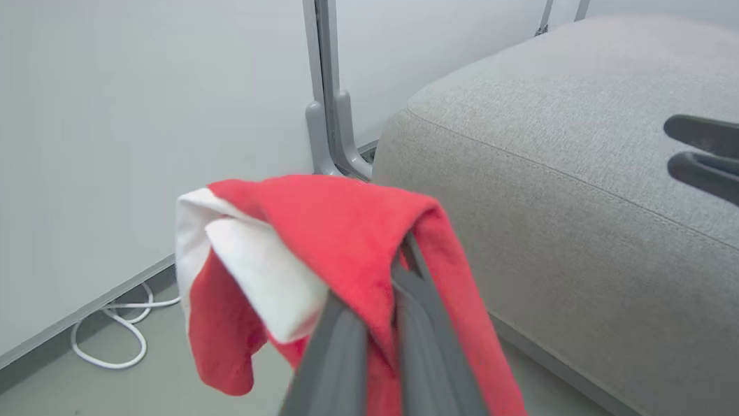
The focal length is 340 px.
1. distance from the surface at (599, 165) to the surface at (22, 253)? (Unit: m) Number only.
0.695
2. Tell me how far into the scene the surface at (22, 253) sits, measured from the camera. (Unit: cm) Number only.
44.5
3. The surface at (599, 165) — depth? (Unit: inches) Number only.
12.5
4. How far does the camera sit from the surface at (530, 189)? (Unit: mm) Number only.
344
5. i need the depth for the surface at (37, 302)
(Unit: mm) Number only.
482
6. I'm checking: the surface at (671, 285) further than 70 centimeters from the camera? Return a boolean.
false
